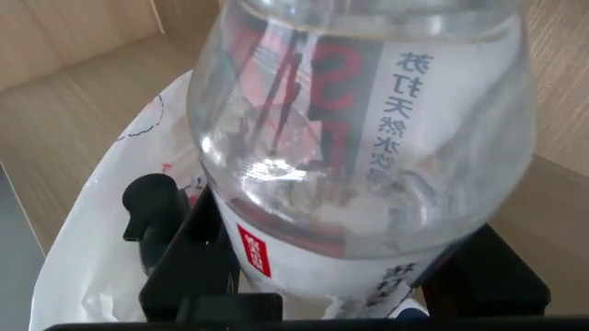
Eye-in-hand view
How far into the scene is the bag at x=101, y=248, counting from the camera? I need it in cm. Roughly is fine. Format: JSON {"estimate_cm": 21}
whats closer to the camera pixel x=88, y=103 or pixel x=94, y=218
Format: JSON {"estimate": "pixel x=94, y=218"}
Which has the larger depth value, pixel x=97, y=300 or pixel x=104, y=106? Format: JSON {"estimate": "pixel x=104, y=106"}
Which is at less depth: pixel x=105, y=29 or pixel x=75, y=308? Format: JSON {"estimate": "pixel x=75, y=308"}
From where this photo was taken, how far away is pixel x=91, y=206? I need it in cm. Roughly is fine. Format: JSON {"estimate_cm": 21}
